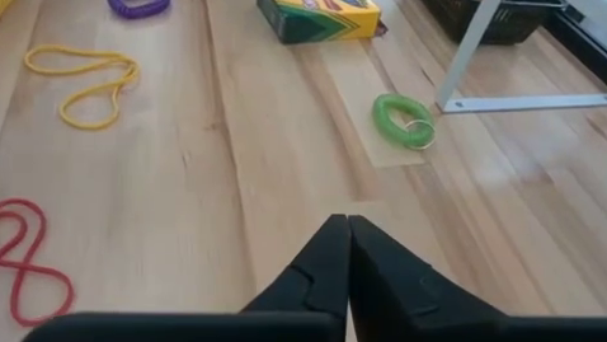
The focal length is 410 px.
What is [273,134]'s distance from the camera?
0.291 m

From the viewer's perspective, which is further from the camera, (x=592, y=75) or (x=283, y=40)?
(x=592, y=75)

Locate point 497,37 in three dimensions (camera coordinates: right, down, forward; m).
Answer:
(0.199, -0.137, 0.413)

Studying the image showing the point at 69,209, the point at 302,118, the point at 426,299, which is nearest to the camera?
the point at 426,299

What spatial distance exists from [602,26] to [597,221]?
15.2 centimetres

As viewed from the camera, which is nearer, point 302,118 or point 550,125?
point 302,118

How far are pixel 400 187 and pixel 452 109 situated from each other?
0.105m

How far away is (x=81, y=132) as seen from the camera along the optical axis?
10.46 inches

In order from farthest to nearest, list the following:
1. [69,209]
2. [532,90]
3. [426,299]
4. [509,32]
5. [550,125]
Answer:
1. [509,32]
2. [532,90]
3. [550,125]
4. [69,209]
5. [426,299]

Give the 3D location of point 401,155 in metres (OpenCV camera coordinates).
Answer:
(0.071, -0.011, 0.297)

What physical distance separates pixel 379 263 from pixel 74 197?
0.213 m

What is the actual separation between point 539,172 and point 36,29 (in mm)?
406

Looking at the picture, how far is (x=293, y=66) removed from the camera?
1.134 ft

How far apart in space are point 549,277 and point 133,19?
370 mm

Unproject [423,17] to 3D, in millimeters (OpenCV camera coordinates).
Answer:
(131, -167, 440)

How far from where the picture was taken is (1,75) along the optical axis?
0.944 feet

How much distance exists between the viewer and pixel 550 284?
24.5 centimetres

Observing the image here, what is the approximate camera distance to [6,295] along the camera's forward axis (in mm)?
196

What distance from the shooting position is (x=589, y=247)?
268 mm

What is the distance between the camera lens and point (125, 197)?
24.0 centimetres

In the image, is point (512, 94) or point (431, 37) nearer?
point (512, 94)

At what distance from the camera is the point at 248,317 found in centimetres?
3.6

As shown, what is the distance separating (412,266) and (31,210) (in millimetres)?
225
